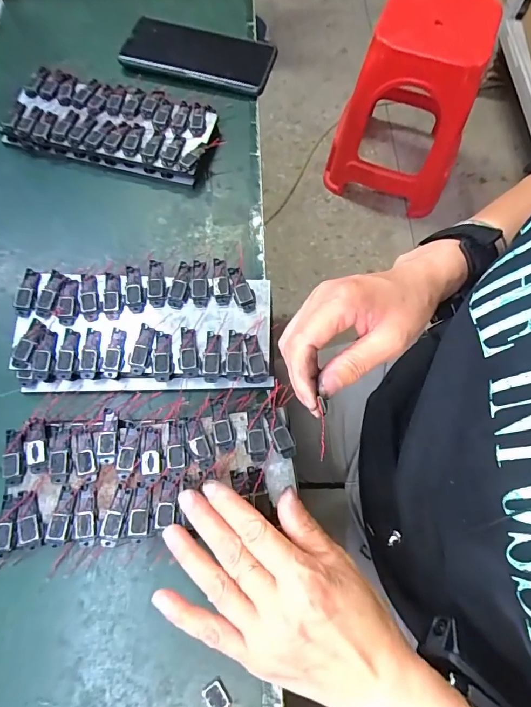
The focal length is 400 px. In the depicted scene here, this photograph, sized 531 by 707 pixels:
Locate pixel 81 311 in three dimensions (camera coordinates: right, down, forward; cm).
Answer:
(-14.7, -3.3, 32.6)

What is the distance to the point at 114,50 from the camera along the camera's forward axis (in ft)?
1.48

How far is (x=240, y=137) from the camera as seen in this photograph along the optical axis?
16.61 inches

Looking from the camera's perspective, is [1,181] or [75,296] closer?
[75,296]

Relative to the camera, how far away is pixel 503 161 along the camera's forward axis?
4.264 feet

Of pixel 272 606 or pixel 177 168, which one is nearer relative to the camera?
pixel 272 606

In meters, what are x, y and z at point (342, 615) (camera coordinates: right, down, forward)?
(0.043, 0.145, 0.221)

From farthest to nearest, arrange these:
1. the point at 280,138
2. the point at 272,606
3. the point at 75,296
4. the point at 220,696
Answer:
the point at 280,138, the point at 75,296, the point at 220,696, the point at 272,606

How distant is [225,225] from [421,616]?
0.39 meters

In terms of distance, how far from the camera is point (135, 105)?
409 mm

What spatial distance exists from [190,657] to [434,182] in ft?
4.18

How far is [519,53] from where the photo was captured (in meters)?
1.29

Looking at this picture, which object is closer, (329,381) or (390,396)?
(329,381)

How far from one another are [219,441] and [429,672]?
18.4 centimetres

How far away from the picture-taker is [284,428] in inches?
11.70

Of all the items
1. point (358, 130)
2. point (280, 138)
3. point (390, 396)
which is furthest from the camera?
point (280, 138)

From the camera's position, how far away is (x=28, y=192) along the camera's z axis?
1.329 ft

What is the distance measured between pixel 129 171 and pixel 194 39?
203 mm

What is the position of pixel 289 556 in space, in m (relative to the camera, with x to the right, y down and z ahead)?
(0.014, 0.117, 0.231)

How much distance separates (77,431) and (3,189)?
0.899 feet

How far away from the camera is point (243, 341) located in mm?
322

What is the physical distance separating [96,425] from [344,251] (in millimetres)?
1035

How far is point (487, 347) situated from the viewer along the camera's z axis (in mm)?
232
